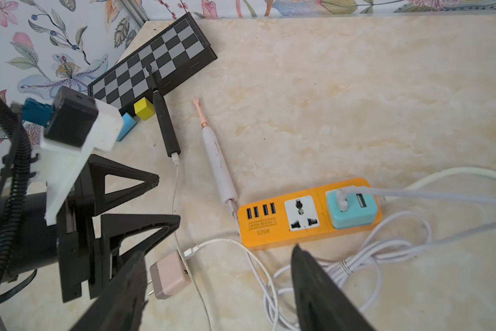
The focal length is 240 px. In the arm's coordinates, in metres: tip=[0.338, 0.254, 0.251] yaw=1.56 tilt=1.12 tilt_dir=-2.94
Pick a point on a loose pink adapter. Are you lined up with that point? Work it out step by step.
Loose pink adapter: pixel (169, 278)
Where the gripper would land if it went straight down: (302, 299)
Gap right in the picture ≈ -0.167 m
Gap up in the picture ≈ 0.021 m
Picture right, in the arm's axes = (cos(yaw), sin(yaw)) = (cos(1.56), sin(1.56)) = (0.011, 1.000)
Picture up, in the arm's axes = (-sin(yaw), cos(yaw)) = (-1.000, 0.011)
Move = gap right × picture right + gap up × picture up = -0.167 × (0.011, 1.000) + 0.021 × (-1.000, 0.011) = (-0.023, -0.167) m
Target = tip + move = (0.338, 0.254) + (-0.023, -0.167) = (0.315, 0.087) m
Distance to move = √((-0.023)² + (-0.167)²) = 0.169 m
Lined up (within 0.02 m)? 0.169 ≥ 0.02, so no
